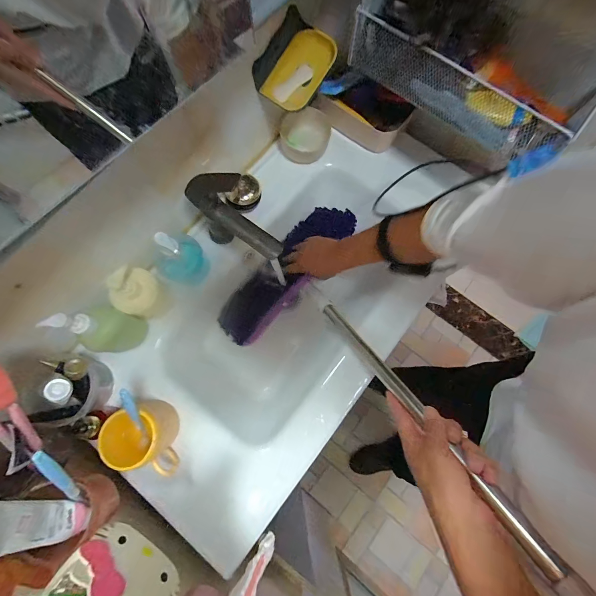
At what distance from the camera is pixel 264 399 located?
0.588m

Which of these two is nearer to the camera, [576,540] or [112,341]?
[576,540]

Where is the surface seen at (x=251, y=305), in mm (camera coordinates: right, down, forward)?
(-97, 16, 620)

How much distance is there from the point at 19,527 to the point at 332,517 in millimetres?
1198

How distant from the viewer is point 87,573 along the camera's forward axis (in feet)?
1.055

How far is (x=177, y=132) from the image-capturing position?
1.633ft

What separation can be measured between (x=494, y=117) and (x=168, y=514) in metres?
0.830

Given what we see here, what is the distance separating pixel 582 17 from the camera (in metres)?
0.388

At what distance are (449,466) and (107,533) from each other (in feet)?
1.376

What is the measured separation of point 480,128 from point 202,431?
70.2 centimetres

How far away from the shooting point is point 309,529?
3.881 feet

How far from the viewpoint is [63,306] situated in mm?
498

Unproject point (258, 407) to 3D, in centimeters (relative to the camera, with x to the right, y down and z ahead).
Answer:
(-7.6, 21.3, 57.8)

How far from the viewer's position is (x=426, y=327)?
140.9cm

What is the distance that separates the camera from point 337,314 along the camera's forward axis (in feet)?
1.732

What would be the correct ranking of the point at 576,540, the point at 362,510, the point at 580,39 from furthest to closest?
the point at 362,510
the point at 580,39
the point at 576,540

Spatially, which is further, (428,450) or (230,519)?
(230,519)

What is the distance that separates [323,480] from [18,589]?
44.02 inches

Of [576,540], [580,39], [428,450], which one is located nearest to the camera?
[576,540]

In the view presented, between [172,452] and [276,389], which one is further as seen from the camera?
[276,389]

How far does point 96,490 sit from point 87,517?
0.031 metres

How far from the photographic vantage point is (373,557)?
4.045ft

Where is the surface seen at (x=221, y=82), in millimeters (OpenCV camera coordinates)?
(-127, -359, 496)
